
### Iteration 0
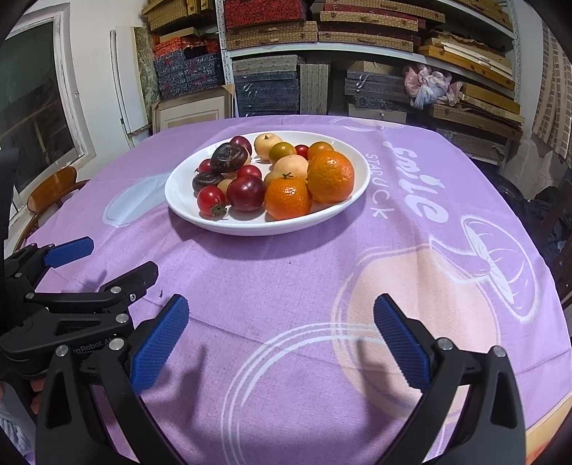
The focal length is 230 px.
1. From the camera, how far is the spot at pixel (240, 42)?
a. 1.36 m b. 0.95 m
b.
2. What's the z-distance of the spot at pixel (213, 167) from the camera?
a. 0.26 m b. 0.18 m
a.
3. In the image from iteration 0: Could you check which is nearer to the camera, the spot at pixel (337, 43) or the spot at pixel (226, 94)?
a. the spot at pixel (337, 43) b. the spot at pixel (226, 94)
a.

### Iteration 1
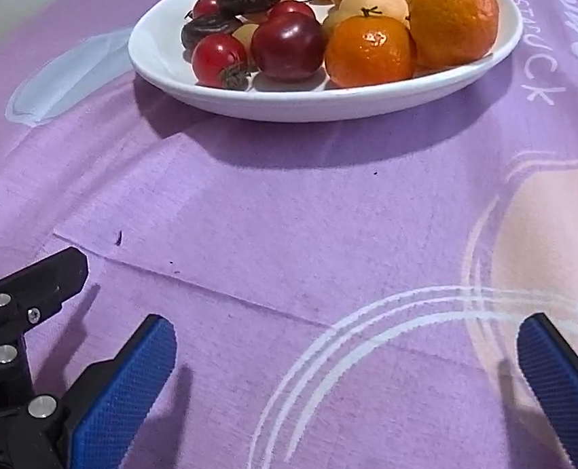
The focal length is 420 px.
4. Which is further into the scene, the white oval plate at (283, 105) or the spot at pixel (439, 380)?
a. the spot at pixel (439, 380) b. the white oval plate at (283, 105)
b.
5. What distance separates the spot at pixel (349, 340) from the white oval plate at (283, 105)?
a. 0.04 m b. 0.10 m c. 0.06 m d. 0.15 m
b.
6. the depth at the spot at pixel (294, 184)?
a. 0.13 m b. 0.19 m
b.
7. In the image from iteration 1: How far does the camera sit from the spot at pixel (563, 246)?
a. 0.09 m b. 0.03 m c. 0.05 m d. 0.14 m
d.
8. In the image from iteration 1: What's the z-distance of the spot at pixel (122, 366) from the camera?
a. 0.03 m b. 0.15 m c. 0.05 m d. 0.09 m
d.
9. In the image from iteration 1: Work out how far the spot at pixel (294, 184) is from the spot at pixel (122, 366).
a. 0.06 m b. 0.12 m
b.
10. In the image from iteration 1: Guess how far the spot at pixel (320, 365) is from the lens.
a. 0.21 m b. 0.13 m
b.
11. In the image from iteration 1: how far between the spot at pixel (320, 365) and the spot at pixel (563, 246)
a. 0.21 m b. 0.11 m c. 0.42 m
b.
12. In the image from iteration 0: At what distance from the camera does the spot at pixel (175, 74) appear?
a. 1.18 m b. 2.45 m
a.
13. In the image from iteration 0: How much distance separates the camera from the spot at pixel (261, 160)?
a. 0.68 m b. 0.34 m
b.
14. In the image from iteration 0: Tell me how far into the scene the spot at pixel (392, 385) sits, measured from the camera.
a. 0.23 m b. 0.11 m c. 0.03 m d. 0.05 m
b.
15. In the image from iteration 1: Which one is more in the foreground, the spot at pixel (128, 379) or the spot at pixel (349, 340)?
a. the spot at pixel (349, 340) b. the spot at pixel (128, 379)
b.
